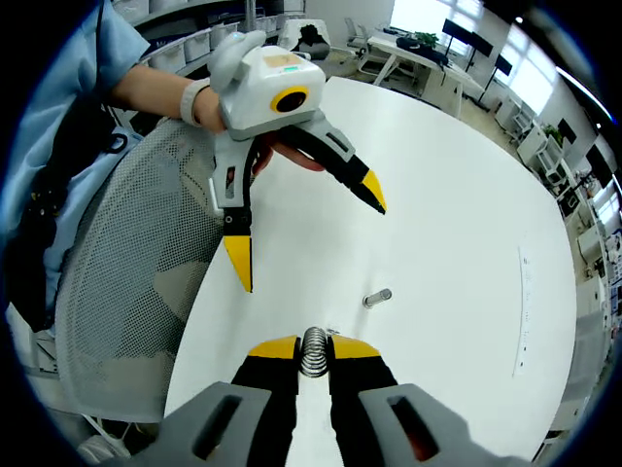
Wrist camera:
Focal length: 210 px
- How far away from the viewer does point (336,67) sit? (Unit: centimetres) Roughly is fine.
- ~142 cm.
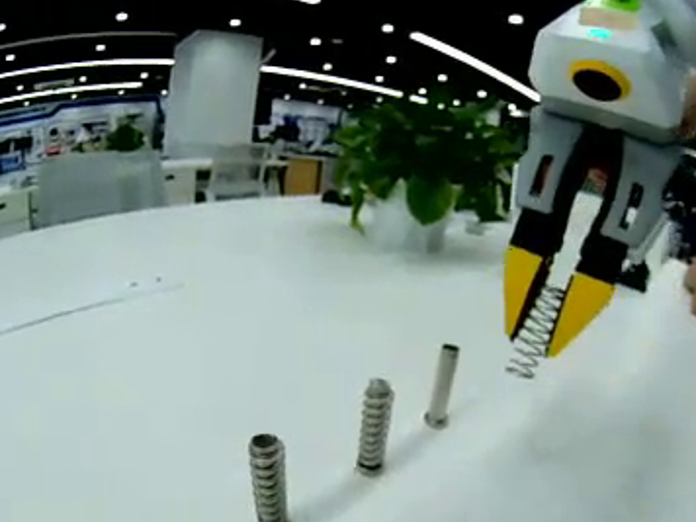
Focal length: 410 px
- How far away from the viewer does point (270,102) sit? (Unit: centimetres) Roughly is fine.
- ~578 cm.
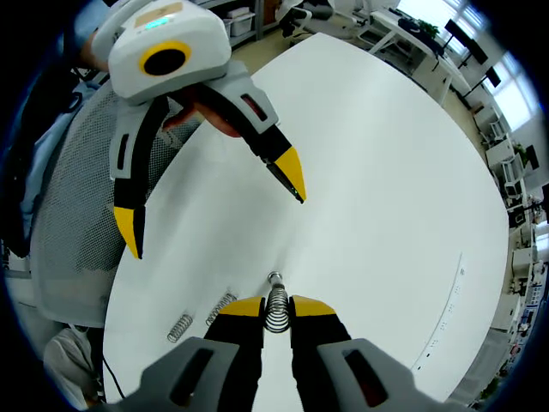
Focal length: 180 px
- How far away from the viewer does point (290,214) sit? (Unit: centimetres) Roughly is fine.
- ~23 cm.
